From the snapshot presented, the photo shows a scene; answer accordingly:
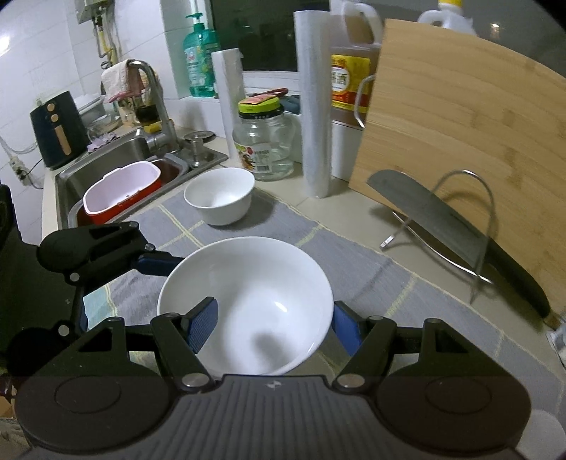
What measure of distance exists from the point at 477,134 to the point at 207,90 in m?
0.697

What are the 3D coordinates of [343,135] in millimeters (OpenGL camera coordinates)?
(118, 181, -415)

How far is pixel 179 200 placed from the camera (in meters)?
0.470

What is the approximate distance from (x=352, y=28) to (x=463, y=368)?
45.3cm

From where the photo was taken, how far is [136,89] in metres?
0.556

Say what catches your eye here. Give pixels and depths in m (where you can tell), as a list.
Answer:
- sink [106, 169]
- wooden cutting board [460, 142]: 0.232 m
- cleaver [425, 212]: 0.279 m
- grey mat [354, 275]: 0.313 m
- film roll [315, 106]
- glass jar [265, 142]

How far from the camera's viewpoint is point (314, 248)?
351 millimetres

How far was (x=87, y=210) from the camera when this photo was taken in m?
0.475

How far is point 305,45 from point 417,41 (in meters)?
0.148

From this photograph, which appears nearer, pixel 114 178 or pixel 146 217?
pixel 146 217

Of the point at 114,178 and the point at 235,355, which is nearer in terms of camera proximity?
the point at 235,355

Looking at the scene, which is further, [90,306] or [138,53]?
[138,53]

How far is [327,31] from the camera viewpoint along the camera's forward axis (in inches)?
10.18

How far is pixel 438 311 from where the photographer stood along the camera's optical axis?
0.851 feet

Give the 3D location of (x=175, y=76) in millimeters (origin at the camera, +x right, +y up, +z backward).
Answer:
(-316, 528, -683)

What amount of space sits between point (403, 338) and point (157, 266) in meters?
0.162

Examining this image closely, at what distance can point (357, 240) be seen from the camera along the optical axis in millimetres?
358

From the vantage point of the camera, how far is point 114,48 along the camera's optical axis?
0.862 m
